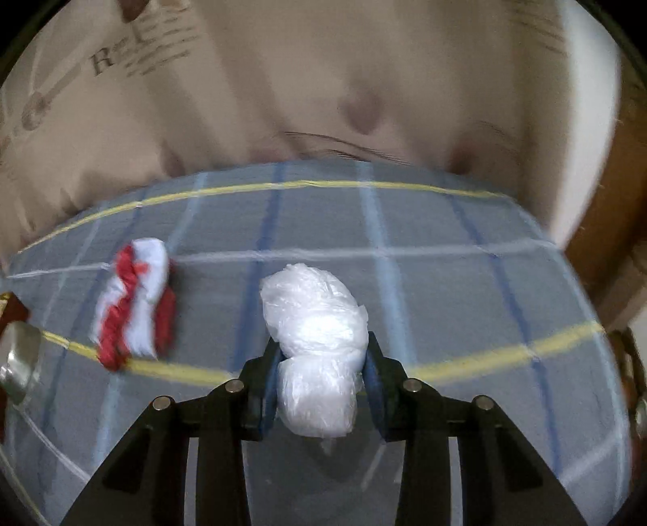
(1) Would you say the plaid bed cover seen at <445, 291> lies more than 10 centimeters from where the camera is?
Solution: yep
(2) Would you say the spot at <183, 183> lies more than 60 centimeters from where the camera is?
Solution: nope
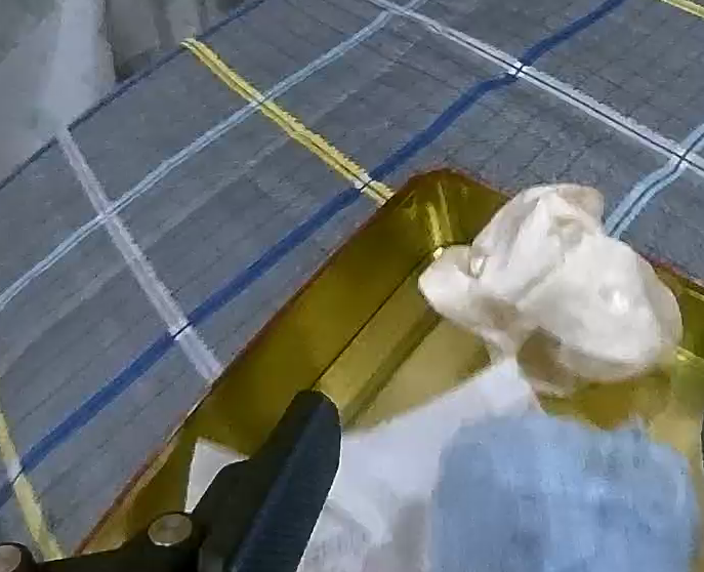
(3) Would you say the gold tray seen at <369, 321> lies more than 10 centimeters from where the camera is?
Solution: yep
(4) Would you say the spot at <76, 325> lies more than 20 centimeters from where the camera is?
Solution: yep
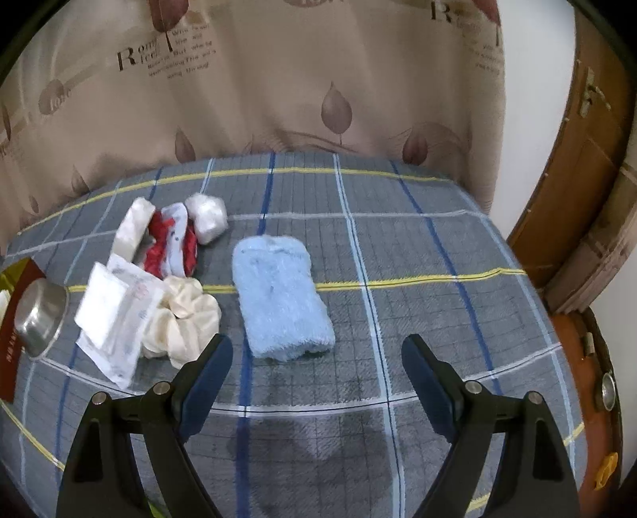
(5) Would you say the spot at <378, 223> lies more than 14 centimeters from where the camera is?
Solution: yep
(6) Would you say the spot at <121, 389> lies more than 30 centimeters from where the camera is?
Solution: nope
